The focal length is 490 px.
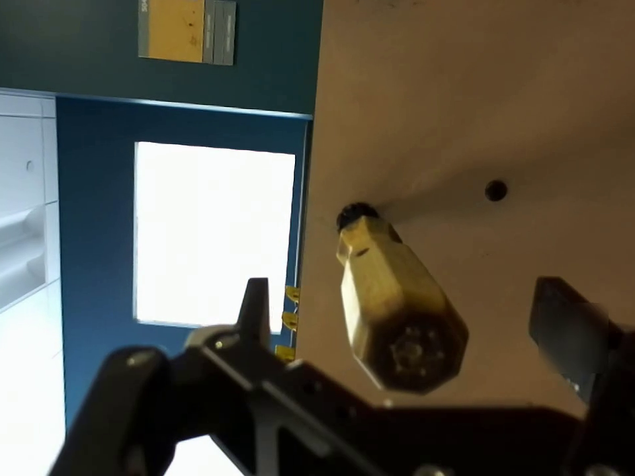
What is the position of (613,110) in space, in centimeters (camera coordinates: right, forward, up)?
(17.7, 29.5, 7.6)

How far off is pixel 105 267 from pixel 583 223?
302.7 centimetres

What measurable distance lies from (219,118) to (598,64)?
8.442ft

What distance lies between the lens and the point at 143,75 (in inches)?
71.13

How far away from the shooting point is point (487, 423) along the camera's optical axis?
0.092m

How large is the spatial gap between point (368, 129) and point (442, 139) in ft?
0.150

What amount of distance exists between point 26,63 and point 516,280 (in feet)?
6.650

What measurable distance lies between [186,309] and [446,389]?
9.565 feet

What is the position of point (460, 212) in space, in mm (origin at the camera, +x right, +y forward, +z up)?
(90, 310, 16)

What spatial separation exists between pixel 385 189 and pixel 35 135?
280.8 centimetres

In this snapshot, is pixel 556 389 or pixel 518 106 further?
pixel 556 389

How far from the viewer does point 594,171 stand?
30.4 cm

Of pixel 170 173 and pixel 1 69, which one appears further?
pixel 170 173

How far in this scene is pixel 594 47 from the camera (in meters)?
0.286

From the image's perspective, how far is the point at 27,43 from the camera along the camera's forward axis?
5.809 feet

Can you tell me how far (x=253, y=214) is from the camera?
2.885 metres

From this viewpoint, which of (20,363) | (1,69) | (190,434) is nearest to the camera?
(190,434)

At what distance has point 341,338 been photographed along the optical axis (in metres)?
0.331

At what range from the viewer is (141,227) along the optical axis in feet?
9.523

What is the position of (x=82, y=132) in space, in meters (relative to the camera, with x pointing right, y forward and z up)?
(-1.324, 2.709, 0.595)

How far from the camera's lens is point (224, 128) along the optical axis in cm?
271.4

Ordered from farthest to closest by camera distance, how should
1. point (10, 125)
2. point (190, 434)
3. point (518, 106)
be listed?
1. point (10, 125)
2. point (518, 106)
3. point (190, 434)
